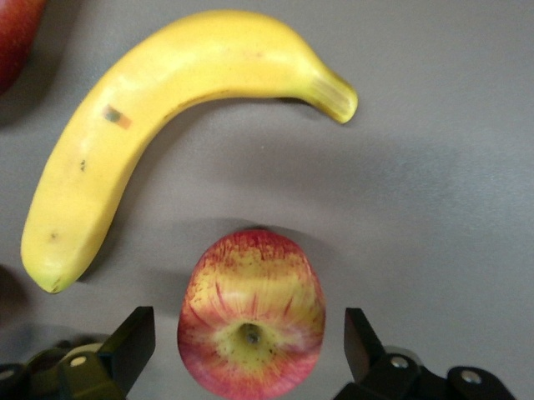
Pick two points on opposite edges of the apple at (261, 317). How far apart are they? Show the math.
Real span ≈ 6.1 cm
Endpoints: (183, 301), (324, 330)
Span in pixels = √((324 − 183)² + (330 − 301)²) = 144 px
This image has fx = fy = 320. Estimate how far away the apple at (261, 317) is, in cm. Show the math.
Distance = focal length × real span / span in pixels = 320 × 6.1 / 144 = 13.6 cm
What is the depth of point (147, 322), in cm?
14.3
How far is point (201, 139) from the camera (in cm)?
17.7
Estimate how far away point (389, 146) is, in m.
0.18
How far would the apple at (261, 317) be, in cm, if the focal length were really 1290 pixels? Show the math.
Distance = focal length × real span / span in pixels = 1290 × 6.1 / 144 = 54.6 cm
